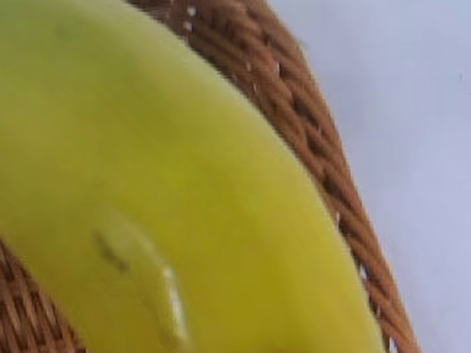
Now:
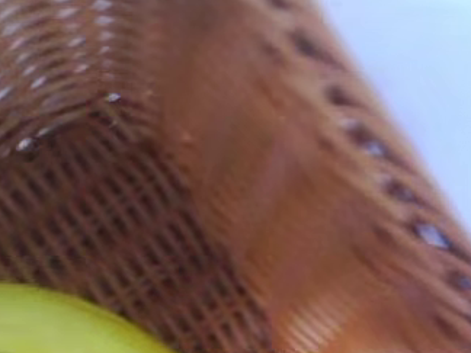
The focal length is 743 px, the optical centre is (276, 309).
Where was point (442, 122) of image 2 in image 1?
[419, 250]
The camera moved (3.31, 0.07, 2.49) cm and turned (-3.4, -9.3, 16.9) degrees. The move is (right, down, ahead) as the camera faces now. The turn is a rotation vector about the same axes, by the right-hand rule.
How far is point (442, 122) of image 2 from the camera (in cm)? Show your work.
Same point in image 1: (419, 250)
Lens distortion: small
Corrected for the turn = (419, 250) rotated by (3.4, 9.3, -16.9) degrees = (517, 143)
Parallax in x = 517 - 442 = 75 px
Pixels from centre = 517 - 276 = 241 px
Depth = (focal length * move right - pixels from centre * move ahead) / parallax = (743 * 3.31 - 241 * 2.49) / 75 = (2459.33 - 600.09) / 75 = 1859.24 / 75 = 24.8 cm
